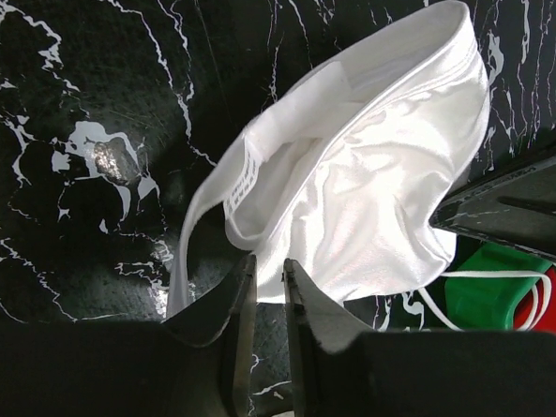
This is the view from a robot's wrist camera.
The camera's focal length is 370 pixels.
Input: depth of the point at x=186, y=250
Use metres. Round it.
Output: about 0.17 metres
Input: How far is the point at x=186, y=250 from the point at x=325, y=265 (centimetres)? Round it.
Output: about 7 centimetres
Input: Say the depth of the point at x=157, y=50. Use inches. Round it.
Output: about 6 inches
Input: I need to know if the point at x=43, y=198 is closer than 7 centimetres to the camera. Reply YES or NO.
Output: NO
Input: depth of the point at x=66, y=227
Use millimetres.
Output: about 144 millimetres
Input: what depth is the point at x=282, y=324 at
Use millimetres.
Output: about 223 millimetres
